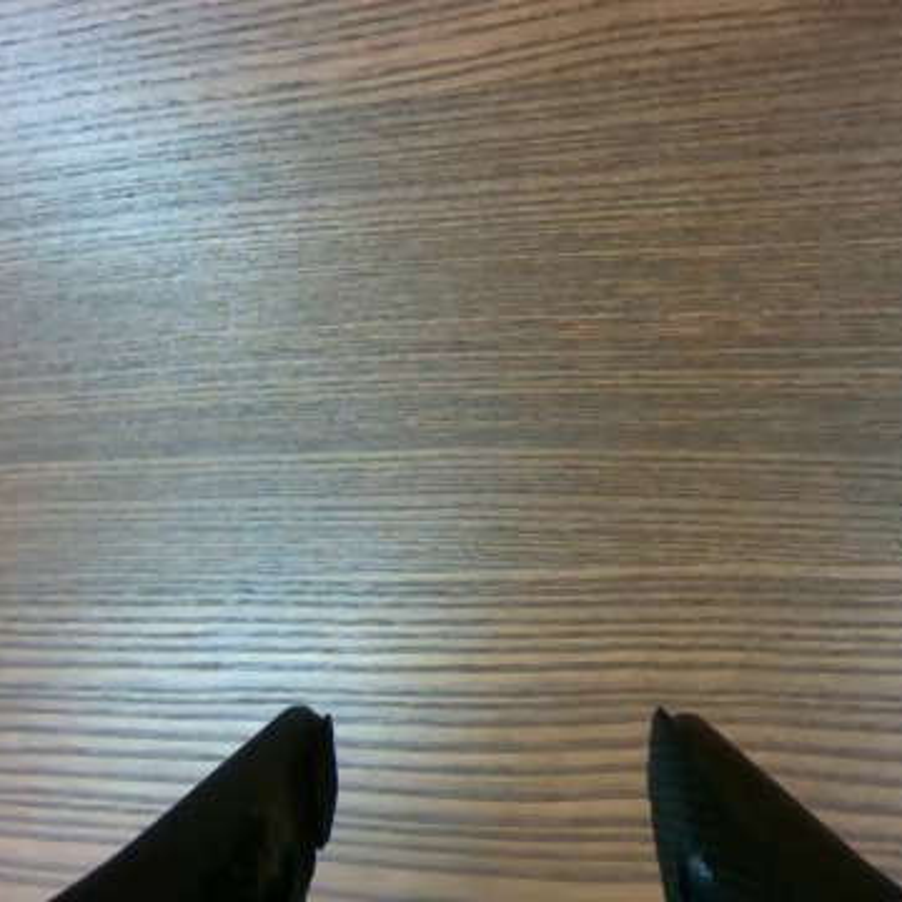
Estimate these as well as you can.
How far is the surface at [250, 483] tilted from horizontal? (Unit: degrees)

0 deg

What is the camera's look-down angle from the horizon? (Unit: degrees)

67 deg

